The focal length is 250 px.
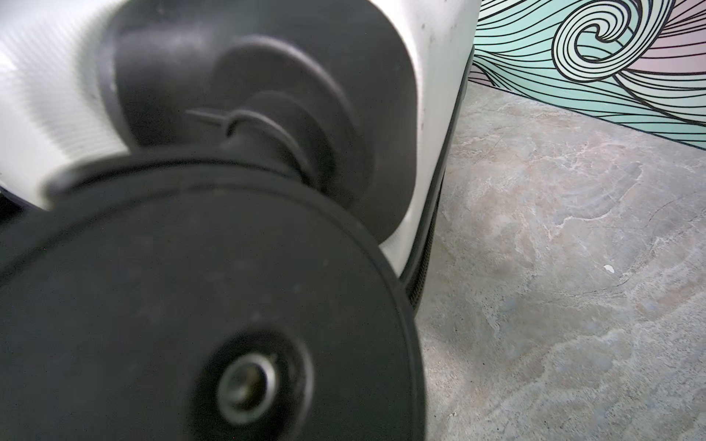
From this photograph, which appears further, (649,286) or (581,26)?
(581,26)

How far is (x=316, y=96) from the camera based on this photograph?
0.221 feet

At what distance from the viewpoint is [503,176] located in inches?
12.92

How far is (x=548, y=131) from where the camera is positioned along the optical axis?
37.7 cm

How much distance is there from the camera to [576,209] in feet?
0.961

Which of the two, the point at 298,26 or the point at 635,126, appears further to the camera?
the point at 635,126

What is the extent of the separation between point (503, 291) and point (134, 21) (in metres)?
0.292

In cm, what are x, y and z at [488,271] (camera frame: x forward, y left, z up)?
(25.5, -13.4, -5.0)

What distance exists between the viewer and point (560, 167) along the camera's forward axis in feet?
1.095

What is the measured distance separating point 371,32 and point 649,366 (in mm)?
314

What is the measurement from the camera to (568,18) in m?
0.370

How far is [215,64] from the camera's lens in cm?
6.8

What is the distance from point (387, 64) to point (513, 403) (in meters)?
0.240

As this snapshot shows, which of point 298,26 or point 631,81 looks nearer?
point 298,26

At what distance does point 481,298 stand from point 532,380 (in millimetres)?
68

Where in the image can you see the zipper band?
(432, 229)

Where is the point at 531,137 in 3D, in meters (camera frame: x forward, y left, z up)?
(0.371, -0.259, 0.114)

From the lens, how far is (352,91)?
0.222 ft
